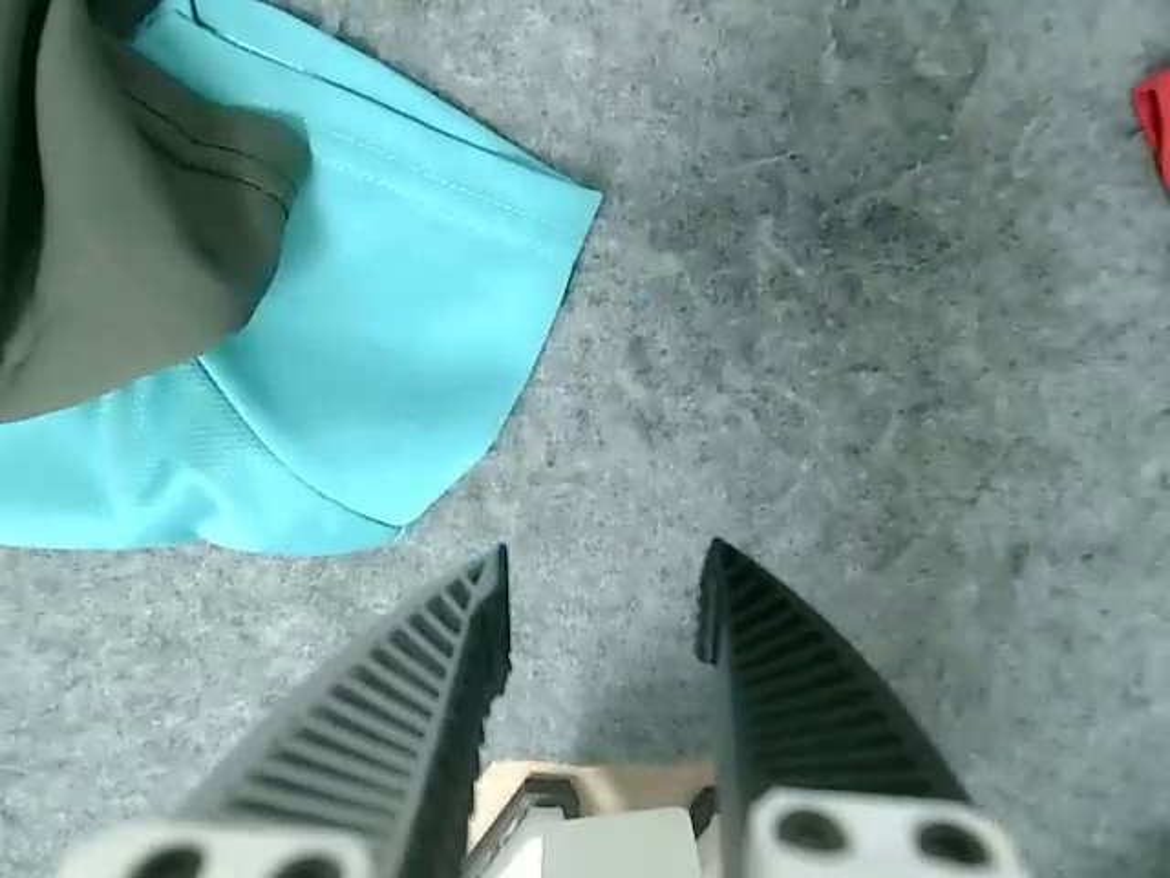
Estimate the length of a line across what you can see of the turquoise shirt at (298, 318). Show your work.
Actual span ≈ 12.4 cm
Edges: (220, 544), (386, 66)
Span in the image = √((386 − 220)² + (544 − 66)²) = 506 px
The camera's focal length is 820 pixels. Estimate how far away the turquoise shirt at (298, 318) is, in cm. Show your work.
Distance = focal length × actual span ÷ span in the image = 820 × 12.4 ÷ 506 = 20.1 cm
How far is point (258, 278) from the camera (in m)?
0.18
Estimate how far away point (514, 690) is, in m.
0.23
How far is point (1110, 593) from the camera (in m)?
0.24
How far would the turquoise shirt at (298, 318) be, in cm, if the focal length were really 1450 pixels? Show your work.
Distance = focal length × actual span ÷ span in the image = 1450 × 12.4 ÷ 506 = 35.5 cm
